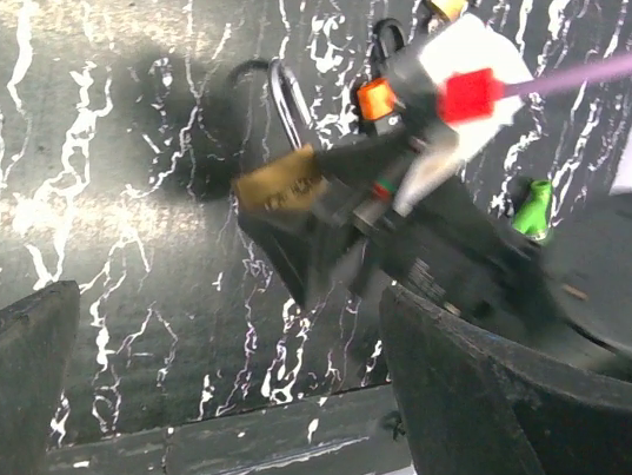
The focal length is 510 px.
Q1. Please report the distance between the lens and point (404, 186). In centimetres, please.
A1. 24.3 centimetres

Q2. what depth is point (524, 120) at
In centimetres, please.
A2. 59.7 centimetres

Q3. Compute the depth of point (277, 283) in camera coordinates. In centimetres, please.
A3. 45.0 centimetres

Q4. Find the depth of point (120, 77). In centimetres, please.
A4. 31.4 centimetres

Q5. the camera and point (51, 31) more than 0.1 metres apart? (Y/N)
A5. Y

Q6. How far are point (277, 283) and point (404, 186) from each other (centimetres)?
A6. 22.9 centimetres

